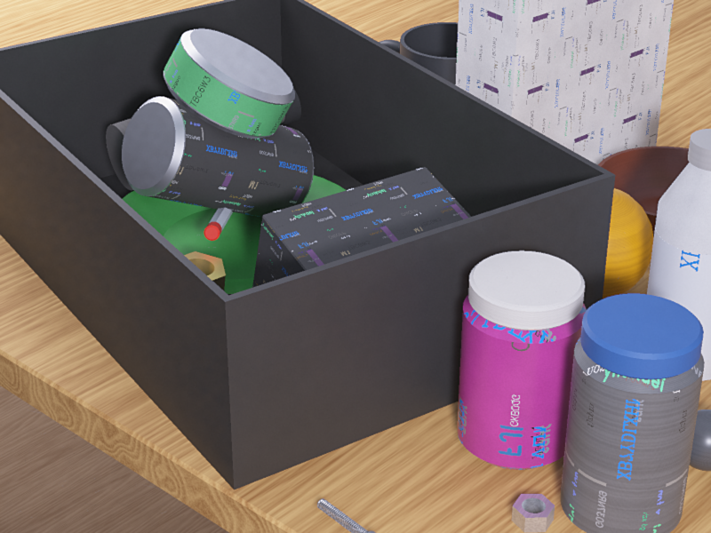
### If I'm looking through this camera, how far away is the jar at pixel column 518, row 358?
Around 76.7 cm.

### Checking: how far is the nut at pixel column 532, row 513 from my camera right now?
Around 77.9 cm.

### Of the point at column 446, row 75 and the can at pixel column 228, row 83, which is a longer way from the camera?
The point at column 446, row 75.

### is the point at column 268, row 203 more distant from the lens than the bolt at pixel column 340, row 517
Yes.

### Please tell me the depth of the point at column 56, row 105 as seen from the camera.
Around 106.1 cm.

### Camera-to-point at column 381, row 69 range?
Around 103.4 cm.

